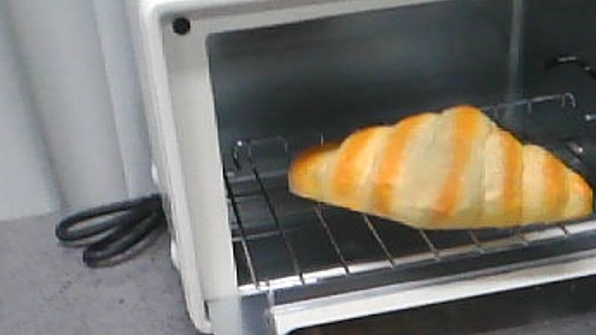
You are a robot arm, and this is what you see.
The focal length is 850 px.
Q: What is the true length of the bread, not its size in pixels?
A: Approximately 13.9 cm.
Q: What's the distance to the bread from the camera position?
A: Approximately 40.1 cm.
